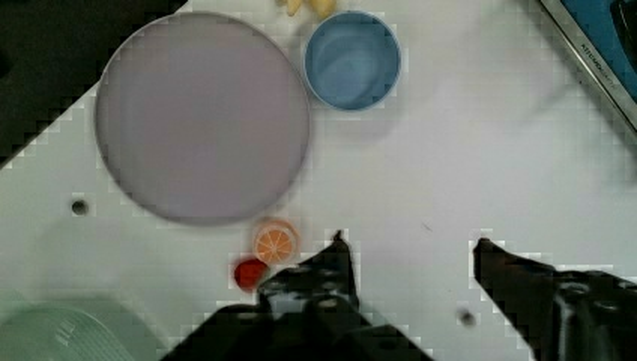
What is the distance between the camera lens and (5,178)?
1.748 feet

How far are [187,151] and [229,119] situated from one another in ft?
0.19

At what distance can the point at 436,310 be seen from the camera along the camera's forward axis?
1.700ft

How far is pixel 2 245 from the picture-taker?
533 millimetres

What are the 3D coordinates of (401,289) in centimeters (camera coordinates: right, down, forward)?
(8.6, 12.8, 52.0)

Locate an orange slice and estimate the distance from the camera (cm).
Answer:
[275, 242], 51.5 cm

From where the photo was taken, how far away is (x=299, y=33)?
0.53 metres

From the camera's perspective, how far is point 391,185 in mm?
524

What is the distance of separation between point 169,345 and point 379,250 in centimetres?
26.1

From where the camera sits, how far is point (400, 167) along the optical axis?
1.722ft

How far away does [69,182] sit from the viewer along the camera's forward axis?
0.53 meters

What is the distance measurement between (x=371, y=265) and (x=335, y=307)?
423 millimetres

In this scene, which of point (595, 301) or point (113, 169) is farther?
point (113, 169)

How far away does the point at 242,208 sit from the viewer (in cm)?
51.8

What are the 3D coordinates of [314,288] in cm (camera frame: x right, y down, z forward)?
(-0.3, 2.9, 11.9)

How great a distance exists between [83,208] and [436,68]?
436 millimetres

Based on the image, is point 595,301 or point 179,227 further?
point 179,227

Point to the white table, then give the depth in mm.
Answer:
[451, 173], 524 mm

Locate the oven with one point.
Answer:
(594, 45)
